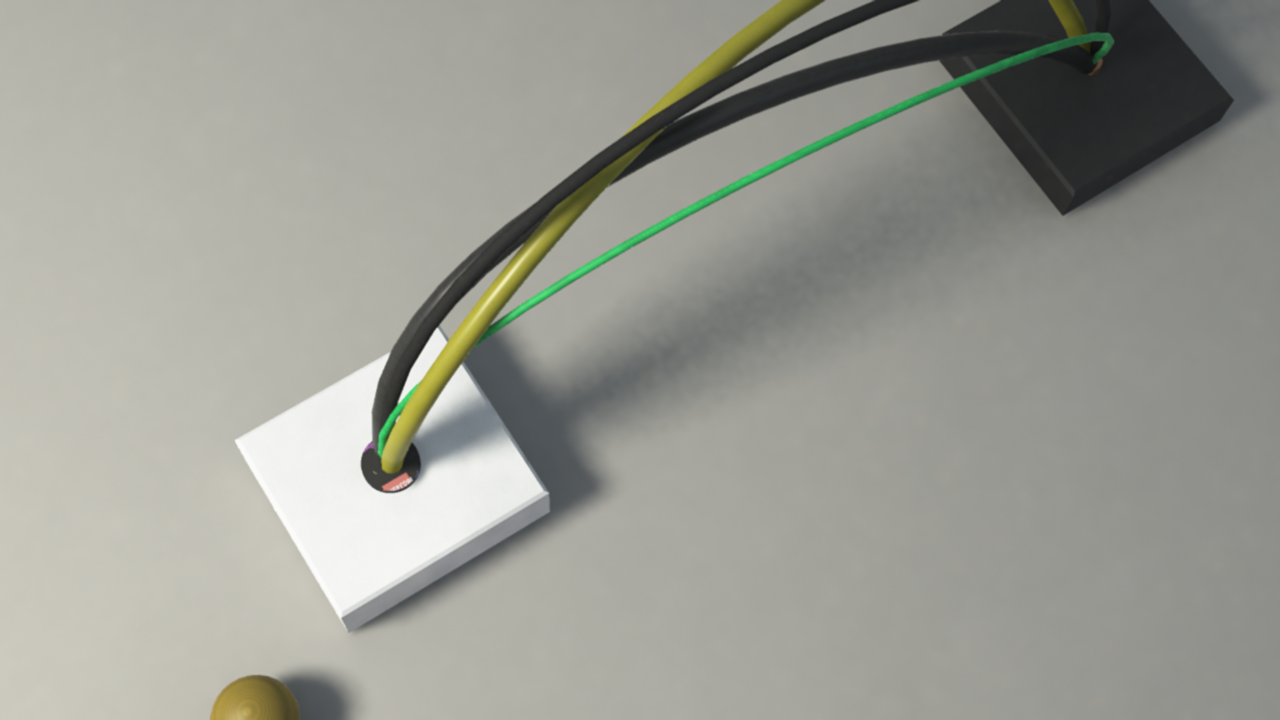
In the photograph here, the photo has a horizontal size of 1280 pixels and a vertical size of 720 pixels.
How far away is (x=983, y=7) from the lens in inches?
42.03

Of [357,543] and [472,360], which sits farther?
[472,360]

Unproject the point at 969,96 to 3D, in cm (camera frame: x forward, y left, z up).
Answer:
(104.1, -18.9, 15.1)

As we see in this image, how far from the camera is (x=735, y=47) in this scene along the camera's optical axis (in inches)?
31.72

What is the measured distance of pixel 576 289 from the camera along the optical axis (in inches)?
39.07

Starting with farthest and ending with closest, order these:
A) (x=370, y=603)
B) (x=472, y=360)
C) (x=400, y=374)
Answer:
(x=472, y=360), (x=370, y=603), (x=400, y=374)

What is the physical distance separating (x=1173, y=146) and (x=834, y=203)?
19.7 centimetres

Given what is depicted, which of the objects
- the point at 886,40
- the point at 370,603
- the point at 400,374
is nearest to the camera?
the point at 400,374

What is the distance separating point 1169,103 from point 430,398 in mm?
463

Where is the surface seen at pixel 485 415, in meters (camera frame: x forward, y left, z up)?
(0.925, 0.079, -0.028)

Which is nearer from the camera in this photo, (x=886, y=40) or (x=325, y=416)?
(x=325, y=416)

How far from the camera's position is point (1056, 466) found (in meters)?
0.965

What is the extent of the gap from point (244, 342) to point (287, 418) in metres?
0.074

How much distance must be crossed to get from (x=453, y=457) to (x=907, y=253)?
11.07 inches

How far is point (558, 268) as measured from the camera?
99.7 cm

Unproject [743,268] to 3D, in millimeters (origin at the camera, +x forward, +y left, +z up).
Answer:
(1001, -57, 51)

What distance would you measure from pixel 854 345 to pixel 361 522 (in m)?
0.283

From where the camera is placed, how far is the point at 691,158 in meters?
1.024

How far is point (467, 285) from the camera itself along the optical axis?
0.796 metres

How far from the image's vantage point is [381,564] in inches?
35.22

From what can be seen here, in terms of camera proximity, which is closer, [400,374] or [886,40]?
[400,374]

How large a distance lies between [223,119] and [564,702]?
0.383m

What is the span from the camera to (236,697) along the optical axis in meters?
0.865
